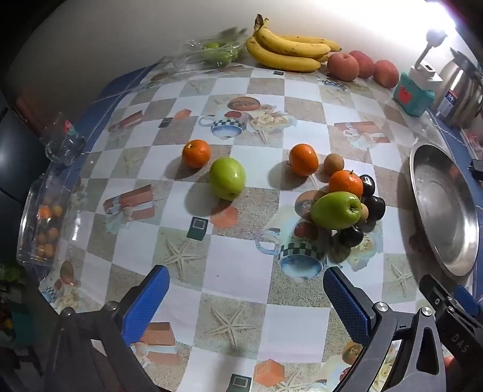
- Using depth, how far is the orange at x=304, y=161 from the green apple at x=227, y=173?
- About 3.3 in
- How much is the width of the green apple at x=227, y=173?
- About 1.5 in
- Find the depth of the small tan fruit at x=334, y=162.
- About 7.6 in
